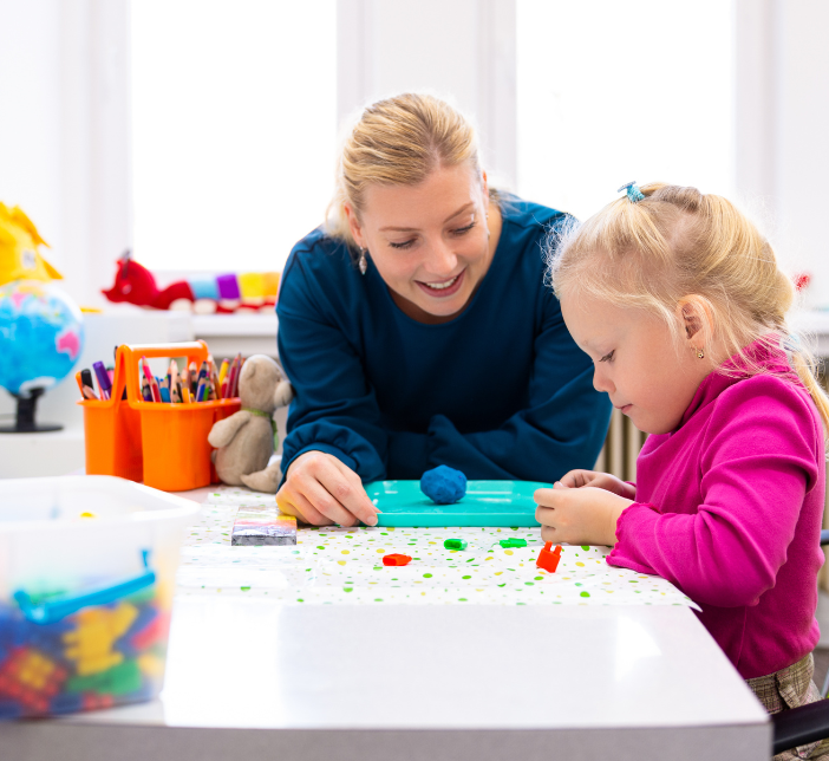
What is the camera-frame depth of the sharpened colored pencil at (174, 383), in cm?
111.8
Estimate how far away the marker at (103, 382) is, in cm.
114.3
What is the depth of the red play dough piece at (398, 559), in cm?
73.3
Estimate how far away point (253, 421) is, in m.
1.142
